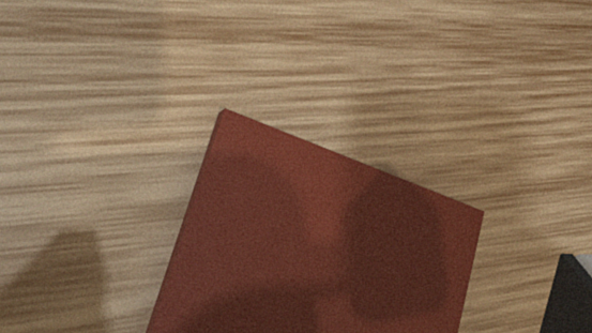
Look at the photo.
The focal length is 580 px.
the tile at [309, 257] range from camera ... 14.3 cm
range to the spot at [77, 208] ... 13.0 cm
depth margin the spot at [338, 29] over the spot at [148, 88] ... 2.1 cm
depth at the spot at [331, 252] ... 14.5 cm
depth of the spot at [422, 8] ... 17.1 cm
estimated depth of the spot at [281, 309] ... 13.9 cm
range to the spot at [26, 130] ... 12.7 cm
